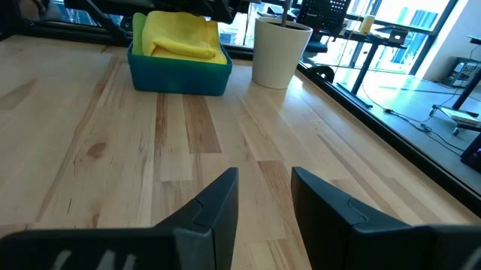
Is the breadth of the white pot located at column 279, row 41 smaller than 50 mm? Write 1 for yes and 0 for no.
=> 0
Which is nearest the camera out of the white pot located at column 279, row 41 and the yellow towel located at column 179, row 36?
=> yellow towel
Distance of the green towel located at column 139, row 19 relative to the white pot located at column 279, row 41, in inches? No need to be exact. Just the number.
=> 11
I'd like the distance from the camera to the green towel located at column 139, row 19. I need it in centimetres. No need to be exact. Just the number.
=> 42
